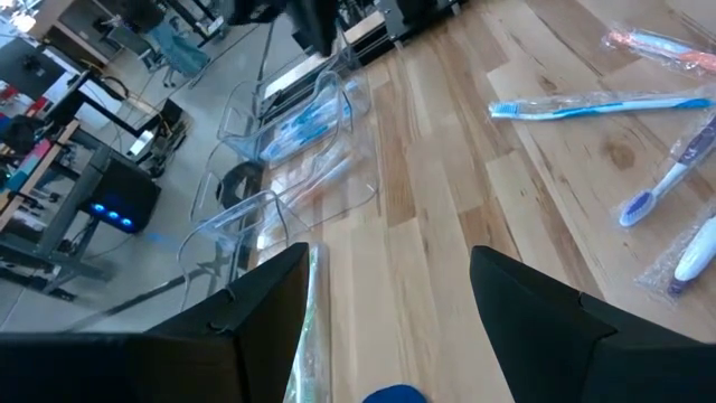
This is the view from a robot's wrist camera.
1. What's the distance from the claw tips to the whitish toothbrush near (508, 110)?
About 36.9 cm from the whitish toothbrush near (508, 110).
